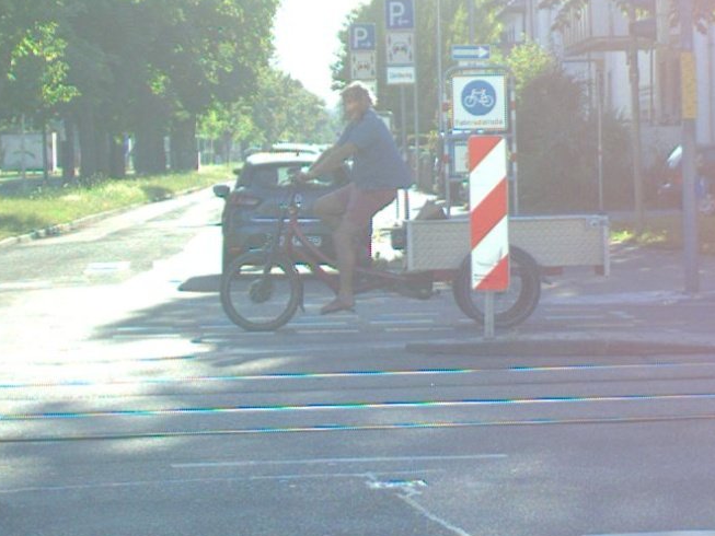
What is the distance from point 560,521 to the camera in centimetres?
1421

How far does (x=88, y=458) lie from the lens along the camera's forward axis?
16.8m

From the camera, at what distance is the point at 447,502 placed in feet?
48.8

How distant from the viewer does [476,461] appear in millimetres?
16393

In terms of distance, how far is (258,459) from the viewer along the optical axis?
54.8 ft
